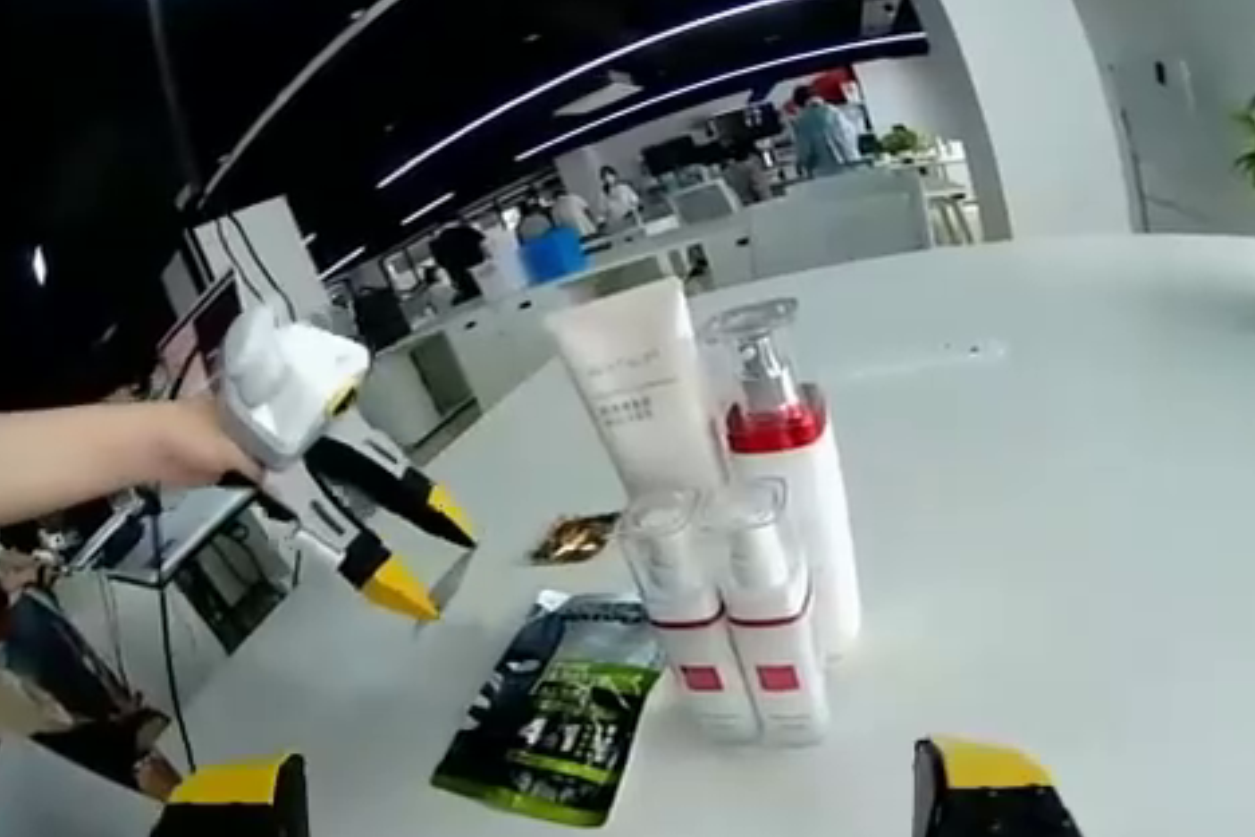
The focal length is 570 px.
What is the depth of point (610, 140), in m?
4.676
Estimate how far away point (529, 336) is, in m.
2.768
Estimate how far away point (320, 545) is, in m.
0.287
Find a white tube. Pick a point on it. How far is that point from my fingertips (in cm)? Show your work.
Where the fingertips would meet: at (655, 734), depth ~ 12.8 cm
White tube: at (626, 344), depth ~ 21.2 cm
Forward = object depth - fingertip depth = 21.2 - 12.8 = 8.4 cm
Right of the fingertips ~ -0.4 cm
Down from the fingertips ~ -11.7 cm
Distance = sqrt(forward**2 + right**2 + down**2) = sqrt(8.4**2 + (-0.4)**2 + (-11.7)**2) = 14.4 cm
